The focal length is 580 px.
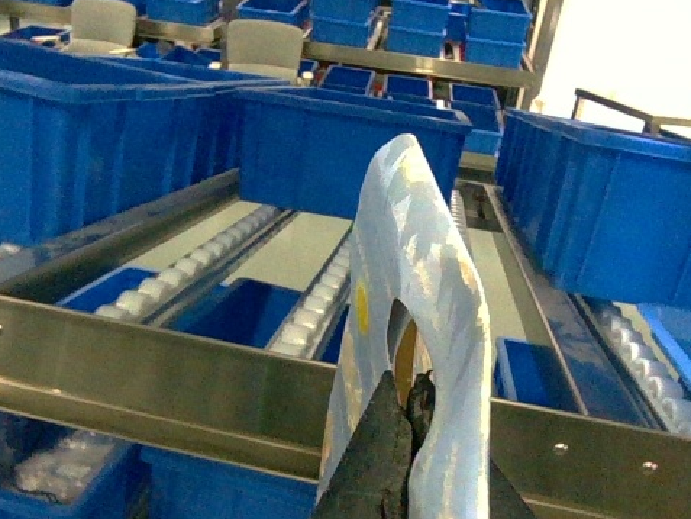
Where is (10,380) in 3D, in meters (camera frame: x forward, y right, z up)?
(0.456, -0.262, -0.095)

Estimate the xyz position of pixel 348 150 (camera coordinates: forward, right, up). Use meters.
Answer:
(0.862, 0.005, 0.162)

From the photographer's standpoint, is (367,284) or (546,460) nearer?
(367,284)

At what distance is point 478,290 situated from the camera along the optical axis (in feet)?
0.27

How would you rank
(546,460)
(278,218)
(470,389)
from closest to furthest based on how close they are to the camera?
(470,389) → (546,460) → (278,218)

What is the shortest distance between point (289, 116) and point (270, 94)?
41mm

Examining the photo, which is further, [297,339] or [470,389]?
[297,339]

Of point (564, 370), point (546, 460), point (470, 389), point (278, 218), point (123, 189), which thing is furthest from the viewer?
point (278, 218)

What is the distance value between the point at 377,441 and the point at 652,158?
1.908 feet

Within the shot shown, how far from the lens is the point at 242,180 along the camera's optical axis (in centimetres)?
90.4

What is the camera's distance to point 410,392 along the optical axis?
8.5 centimetres

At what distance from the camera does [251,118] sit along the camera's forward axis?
0.87 meters

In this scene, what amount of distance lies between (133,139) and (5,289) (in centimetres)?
24.0

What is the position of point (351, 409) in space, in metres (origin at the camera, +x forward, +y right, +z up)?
(0.142, 0.001, -0.037)

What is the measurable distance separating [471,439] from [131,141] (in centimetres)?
65.9

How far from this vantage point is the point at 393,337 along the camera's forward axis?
0.11 m

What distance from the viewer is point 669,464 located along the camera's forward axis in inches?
14.96

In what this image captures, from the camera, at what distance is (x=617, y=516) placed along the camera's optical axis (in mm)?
395

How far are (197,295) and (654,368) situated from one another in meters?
0.44

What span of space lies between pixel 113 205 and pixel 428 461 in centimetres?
64.9

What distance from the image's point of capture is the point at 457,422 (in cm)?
7.6

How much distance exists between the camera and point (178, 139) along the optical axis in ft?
2.52

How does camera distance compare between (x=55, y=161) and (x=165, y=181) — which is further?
(x=165, y=181)
